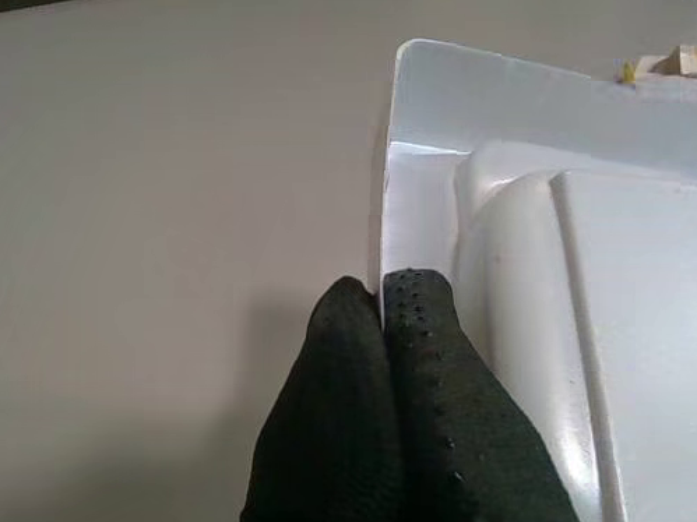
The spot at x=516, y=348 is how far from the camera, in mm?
93 mm
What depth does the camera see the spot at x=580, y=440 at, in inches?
3.3 in
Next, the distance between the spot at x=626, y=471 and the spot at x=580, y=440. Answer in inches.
0.3 in
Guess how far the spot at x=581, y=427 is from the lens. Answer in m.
0.086 m
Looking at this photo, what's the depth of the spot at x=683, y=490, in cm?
8.3 cm
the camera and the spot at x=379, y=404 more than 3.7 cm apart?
yes
